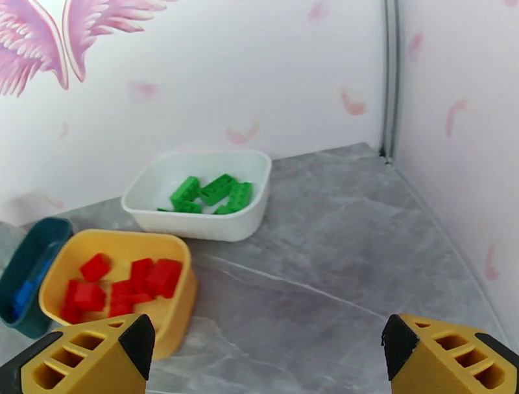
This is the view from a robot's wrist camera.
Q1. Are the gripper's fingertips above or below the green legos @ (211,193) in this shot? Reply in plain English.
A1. The gripper's fingertips appear below the green legos @ (211,193) in the shot.

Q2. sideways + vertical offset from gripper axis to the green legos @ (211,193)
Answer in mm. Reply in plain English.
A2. In the gripper frame, pointing the fingers straight at the green legos @ (211,193) calls for a shift of 95 mm left and 117 mm down.

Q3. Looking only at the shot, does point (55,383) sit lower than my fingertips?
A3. Yes.

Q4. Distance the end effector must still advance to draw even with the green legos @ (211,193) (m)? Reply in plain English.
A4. The green legos @ (211,193) lies ahead of the gripper tips, along the gripper axis, by 0.357 m.

